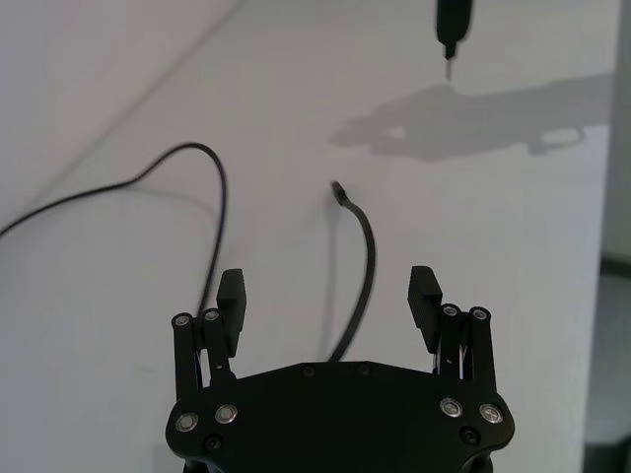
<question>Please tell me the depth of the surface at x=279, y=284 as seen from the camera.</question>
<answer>Around 28.5 cm</answer>
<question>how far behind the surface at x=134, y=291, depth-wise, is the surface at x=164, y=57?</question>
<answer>Around 17.0 cm</answer>
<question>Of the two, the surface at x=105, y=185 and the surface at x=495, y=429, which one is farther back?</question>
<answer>The surface at x=105, y=185</answer>
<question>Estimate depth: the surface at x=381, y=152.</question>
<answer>Around 35.3 cm</answer>
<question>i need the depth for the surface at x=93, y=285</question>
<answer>Around 33.5 cm</answer>
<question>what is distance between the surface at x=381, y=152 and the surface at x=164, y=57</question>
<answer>Around 32.4 cm</answer>
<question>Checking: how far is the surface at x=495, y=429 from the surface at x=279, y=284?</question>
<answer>Around 20.1 cm</answer>
